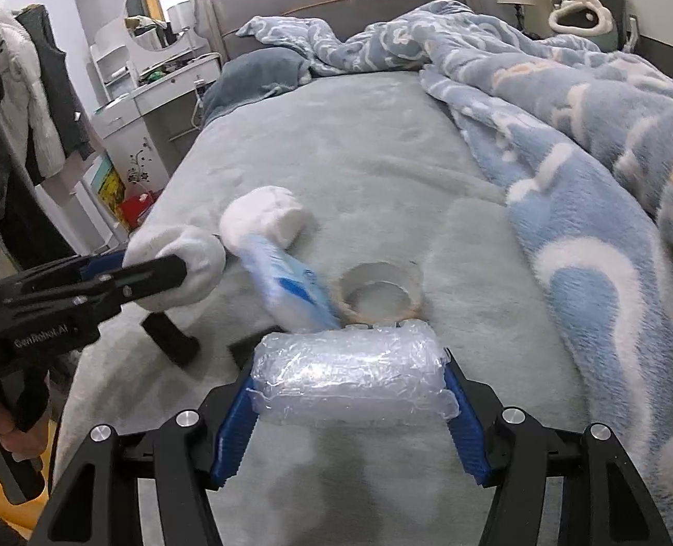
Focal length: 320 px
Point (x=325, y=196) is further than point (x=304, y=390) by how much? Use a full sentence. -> Point (x=325, y=196) is more remote from the camera than point (x=304, y=390) by 20.4 cm.
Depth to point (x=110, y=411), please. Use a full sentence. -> In this image, the depth of point (x=110, y=411) is roughly 16.6 cm.
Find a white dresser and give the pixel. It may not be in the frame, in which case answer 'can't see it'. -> (x=154, y=104)
